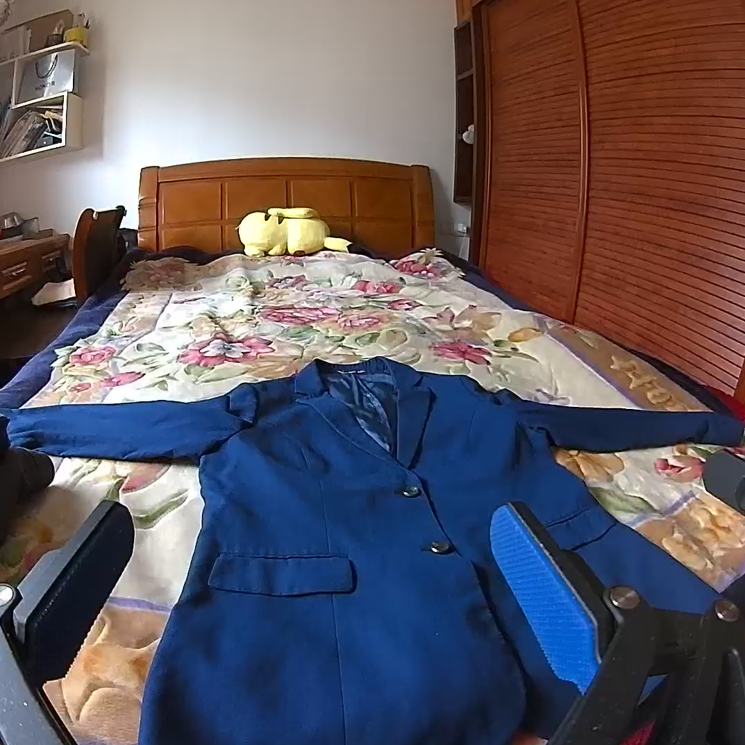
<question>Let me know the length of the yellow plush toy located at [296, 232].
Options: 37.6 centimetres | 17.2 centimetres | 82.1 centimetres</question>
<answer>37.6 centimetres</answer>
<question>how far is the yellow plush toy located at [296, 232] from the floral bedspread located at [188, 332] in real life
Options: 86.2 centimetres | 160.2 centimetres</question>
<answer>86.2 centimetres</answer>
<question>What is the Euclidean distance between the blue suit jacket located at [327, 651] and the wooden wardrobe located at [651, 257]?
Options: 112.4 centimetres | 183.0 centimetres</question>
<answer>112.4 centimetres</answer>
